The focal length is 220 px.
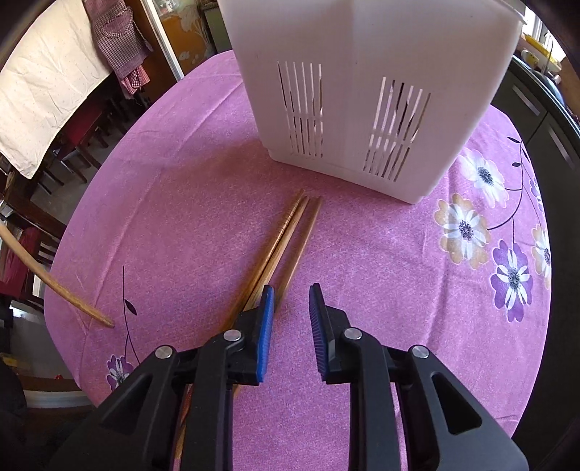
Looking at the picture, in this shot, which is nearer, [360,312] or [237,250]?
[360,312]

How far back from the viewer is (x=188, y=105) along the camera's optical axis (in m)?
0.245

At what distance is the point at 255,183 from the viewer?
175mm

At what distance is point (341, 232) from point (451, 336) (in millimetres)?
111

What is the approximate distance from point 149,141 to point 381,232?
28.1 centimetres

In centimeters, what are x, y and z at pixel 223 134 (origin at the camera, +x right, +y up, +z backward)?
(-6.6, 10.7, -20.5)

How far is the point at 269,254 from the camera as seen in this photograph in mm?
148

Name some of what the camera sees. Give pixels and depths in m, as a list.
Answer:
- white slotted plastic utensil holder (366,76): 0.077 m

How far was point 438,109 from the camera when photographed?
74mm

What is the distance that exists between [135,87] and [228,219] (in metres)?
1.333

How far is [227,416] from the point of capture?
47 mm

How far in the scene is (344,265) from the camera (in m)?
0.143

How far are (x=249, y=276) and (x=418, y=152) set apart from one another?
0.131m

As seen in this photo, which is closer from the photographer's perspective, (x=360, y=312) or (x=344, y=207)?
(x=360, y=312)

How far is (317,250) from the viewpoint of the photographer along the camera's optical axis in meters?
0.148

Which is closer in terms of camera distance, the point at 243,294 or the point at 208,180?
the point at 243,294

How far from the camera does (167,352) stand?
0.065 m

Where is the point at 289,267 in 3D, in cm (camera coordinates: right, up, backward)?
(0.1, -1.8, -14.4)
